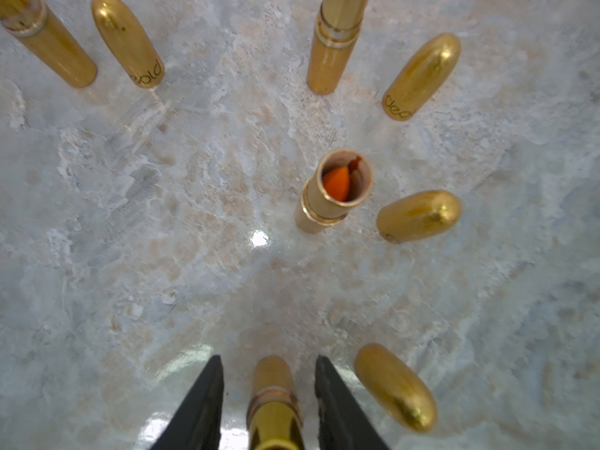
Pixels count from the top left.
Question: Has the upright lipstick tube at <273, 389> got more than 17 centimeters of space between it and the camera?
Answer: no

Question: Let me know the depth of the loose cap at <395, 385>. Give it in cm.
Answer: 9.8 centimeters

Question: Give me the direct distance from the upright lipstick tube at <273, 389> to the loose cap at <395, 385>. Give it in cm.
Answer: 4.6 centimeters

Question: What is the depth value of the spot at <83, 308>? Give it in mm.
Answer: 113 millimeters

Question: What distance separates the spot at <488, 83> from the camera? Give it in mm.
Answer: 155 millimeters

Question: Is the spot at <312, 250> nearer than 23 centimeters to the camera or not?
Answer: yes

